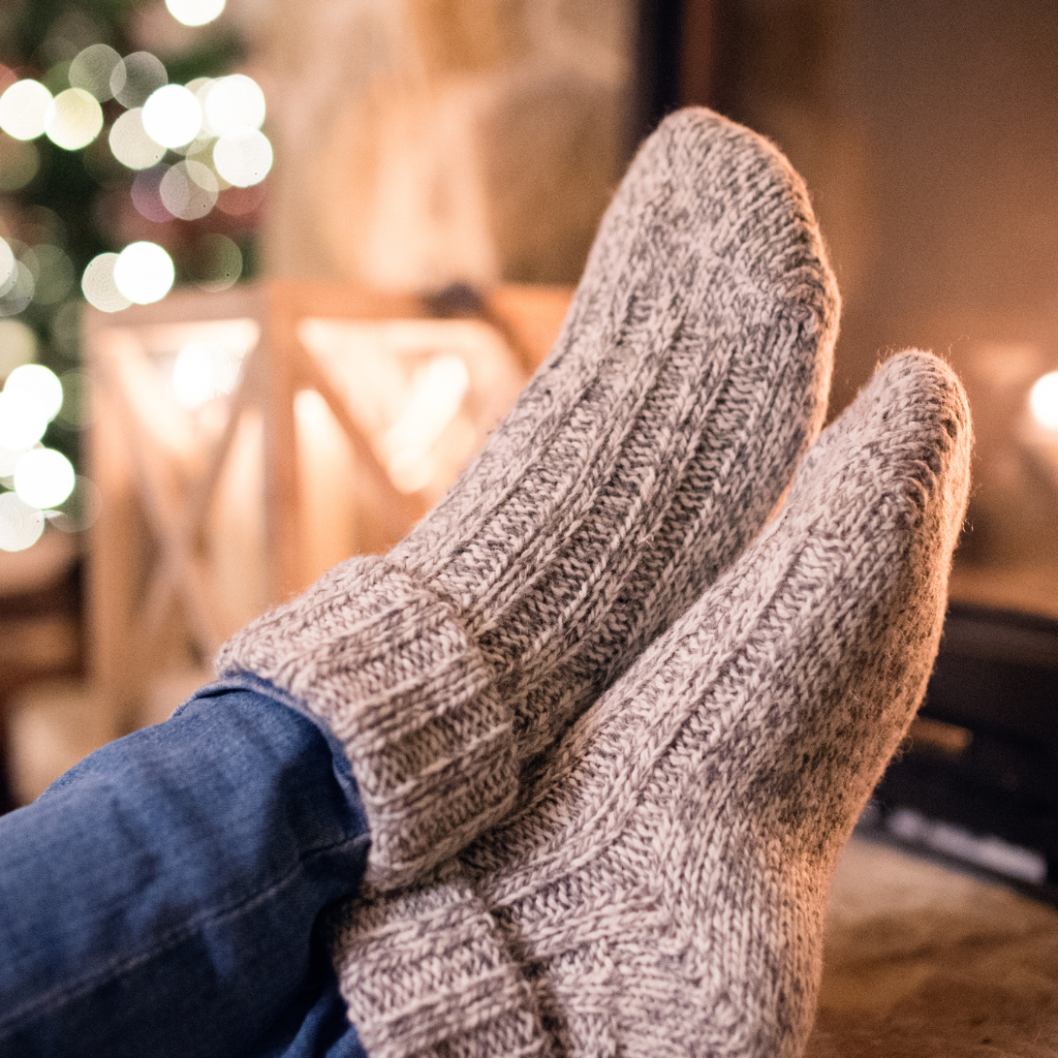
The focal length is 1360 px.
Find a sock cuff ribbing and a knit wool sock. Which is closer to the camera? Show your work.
Sock cuff ribbing: pixel (386, 704), depth: about 36.3 cm
Knit wool sock: pixel (575, 498), depth: about 44.3 cm
Compare the depths: 36.3 < 44.3
Closer to the camera: sock cuff ribbing
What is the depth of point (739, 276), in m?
0.472
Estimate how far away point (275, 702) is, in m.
0.376
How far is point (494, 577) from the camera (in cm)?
41.3
